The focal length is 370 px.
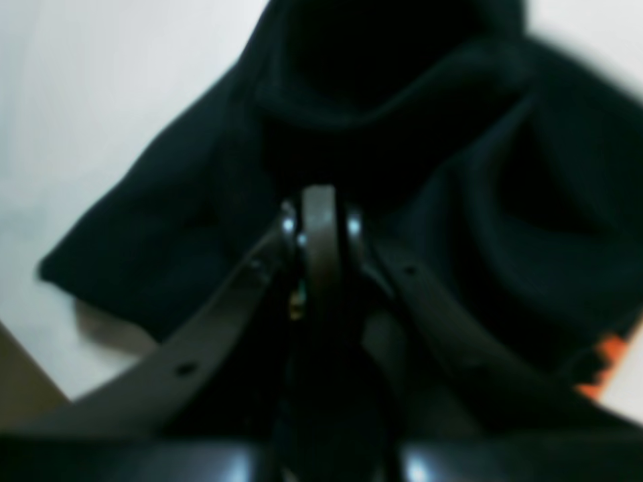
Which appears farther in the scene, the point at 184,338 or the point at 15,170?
the point at 15,170

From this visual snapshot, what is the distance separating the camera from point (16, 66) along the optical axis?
0.728 ft

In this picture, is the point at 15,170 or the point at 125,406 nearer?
the point at 125,406

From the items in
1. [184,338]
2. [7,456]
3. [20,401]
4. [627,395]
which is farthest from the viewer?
[20,401]

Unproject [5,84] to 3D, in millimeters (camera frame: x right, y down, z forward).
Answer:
(-186, -92, 220)

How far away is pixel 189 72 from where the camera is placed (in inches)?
8.46

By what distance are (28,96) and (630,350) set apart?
35.7cm

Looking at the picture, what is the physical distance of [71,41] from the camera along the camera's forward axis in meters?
0.223

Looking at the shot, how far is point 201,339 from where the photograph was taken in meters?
0.065

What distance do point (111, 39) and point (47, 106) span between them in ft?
0.179

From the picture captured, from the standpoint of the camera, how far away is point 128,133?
0.211m

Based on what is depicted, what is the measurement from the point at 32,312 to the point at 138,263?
83 millimetres

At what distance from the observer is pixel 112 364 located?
0.190m

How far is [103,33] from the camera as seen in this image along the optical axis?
22.2cm

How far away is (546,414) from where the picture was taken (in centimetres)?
4.7

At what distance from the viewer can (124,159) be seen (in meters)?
0.208

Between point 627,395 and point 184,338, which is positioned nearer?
point 184,338

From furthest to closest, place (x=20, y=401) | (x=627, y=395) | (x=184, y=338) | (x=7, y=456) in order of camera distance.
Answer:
(x=20, y=401) > (x=627, y=395) > (x=184, y=338) > (x=7, y=456)

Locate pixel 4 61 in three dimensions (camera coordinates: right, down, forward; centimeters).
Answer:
(-18.9, -10.7, 22.3)

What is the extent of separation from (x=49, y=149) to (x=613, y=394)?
1.072ft

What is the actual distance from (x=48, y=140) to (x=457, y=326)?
24.3cm

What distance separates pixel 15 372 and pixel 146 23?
3.512 feet

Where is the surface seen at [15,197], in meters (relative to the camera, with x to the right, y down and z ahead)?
(-0.170, -0.024, 0.208)
